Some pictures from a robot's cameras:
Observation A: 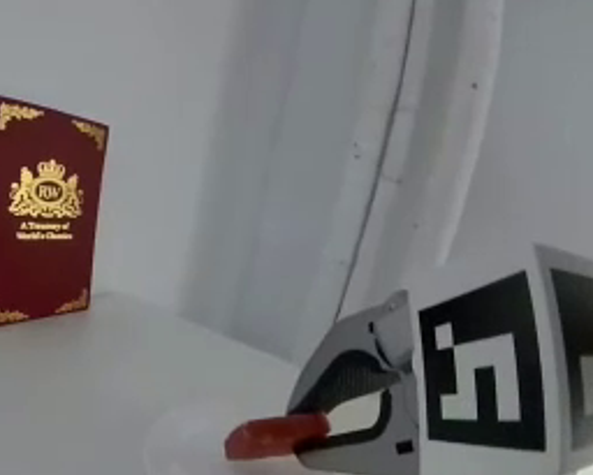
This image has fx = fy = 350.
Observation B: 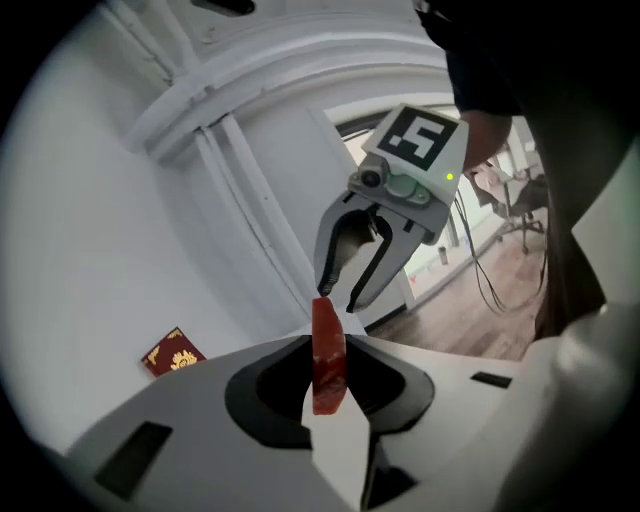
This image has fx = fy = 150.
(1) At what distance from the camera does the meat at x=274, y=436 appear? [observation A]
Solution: Along the camera's viewing axis, the meat at x=274, y=436 is 19.6 cm out.
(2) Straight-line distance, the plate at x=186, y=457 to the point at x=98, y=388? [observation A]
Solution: The direct distance between the plate at x=186, y=457 and the point at x=98, y=388 works out to 12.2 cm.
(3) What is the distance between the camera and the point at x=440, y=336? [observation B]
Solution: The point at x=440, y=336 appears at a camera distance of 99.9 cm.
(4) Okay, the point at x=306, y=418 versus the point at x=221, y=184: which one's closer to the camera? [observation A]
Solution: Between the point at x=306, y=418 and the point at x=221, y=184, the one closer to the camera is the point at x=306, y=418.
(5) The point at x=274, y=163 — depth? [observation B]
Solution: The distance between the lens and the point at x=274, y=163 is 86.5 cm.
